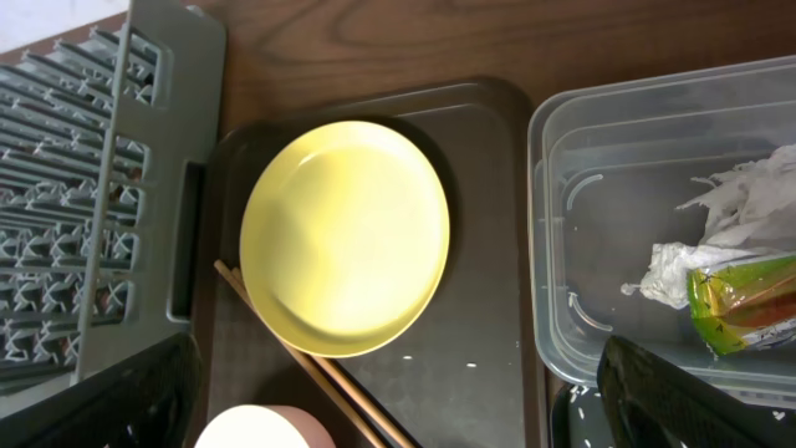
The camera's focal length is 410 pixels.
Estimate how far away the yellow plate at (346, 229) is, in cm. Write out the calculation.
Real size ≈ 18.6 cm
Edges: (344, 122), (344, 356)
Size in the image = 356 - 122 = 234 px
Depth = focal length · real size / size in the image = 410 · 18.6 / 234 = 32.6 cm
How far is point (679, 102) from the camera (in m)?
0.187
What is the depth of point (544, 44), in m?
0.302
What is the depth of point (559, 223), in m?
0.268
